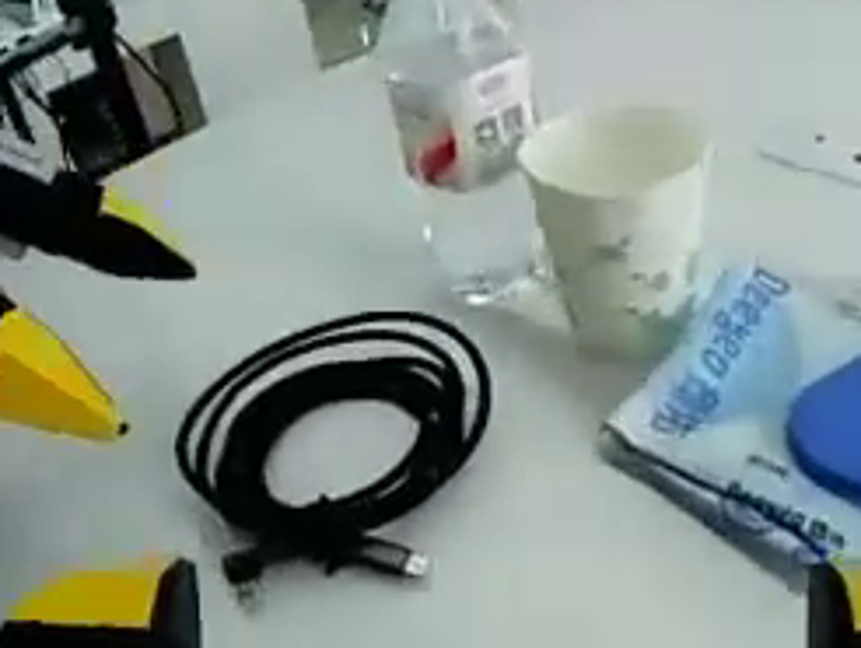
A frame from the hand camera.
Operator: Which side of the wipes pack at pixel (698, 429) do I nudge, left or right, so it ends up farther from the middle of the image?
Robot: left
Operator: If paint floods the photo upward from the bottom, does the wipes pack stay clear of it longer than the paper cup?
Robot: no
Operator: Which horizontal direction in the image must a gripper holding the bottle at pixel (460, 71) go to deliver it to the wipes pack, left or right?
Robot: right
Operator: Right or left: which direction should I push the paper cup to close its gap with the photo's centre line?
Robot: left
Operator: For a loop over y counting up from 0 in top-left-origin pixel coordinates, which is reached first, the bottle at pixel (460, 71) or the wipes pack?
Robot: the bottle
